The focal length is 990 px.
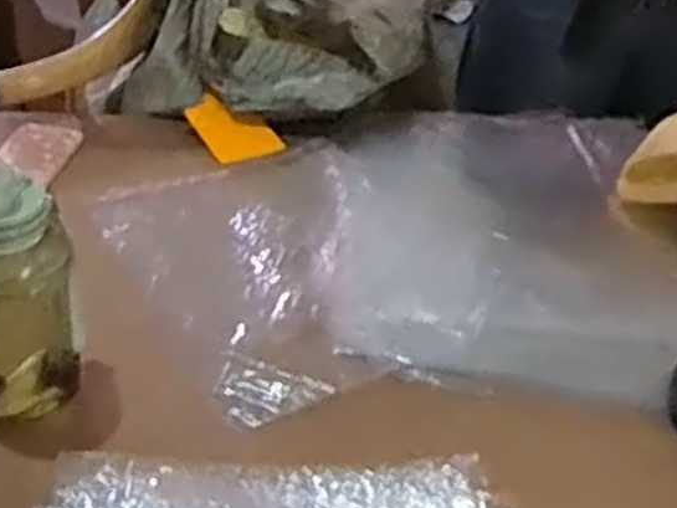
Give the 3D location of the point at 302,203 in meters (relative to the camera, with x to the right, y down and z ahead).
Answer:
(-0.044, -0.055, 1.098)

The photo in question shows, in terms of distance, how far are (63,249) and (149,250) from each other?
0.253m

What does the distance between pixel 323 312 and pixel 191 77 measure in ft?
1.450

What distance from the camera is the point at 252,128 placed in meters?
1.231

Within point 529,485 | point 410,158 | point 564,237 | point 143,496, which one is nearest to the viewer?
point 143,496

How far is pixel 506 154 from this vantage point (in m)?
1.193

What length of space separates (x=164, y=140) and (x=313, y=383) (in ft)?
1.517

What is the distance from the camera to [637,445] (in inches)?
34.38

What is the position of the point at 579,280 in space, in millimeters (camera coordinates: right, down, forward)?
(207, 25, 982)

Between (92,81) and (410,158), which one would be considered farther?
(92,81)

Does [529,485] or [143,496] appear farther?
[529,485]

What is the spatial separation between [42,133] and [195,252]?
0.310m

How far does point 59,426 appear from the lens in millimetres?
797

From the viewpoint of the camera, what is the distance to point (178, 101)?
124.6 cm

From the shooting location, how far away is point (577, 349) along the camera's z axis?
0.918 m

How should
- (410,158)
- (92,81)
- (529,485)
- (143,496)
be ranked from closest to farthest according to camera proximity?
(143,496)
(529,485)
(410,158)
(92,81)

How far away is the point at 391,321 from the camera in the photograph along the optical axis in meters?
0.939

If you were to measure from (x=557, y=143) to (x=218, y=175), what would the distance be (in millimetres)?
383

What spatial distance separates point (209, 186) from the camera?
3.670 ft

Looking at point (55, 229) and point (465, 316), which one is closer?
point (55, 229)

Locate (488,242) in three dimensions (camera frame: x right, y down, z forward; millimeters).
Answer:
(137, -10, 1041)

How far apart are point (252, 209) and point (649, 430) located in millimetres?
430

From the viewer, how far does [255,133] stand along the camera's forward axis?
4.015 ft
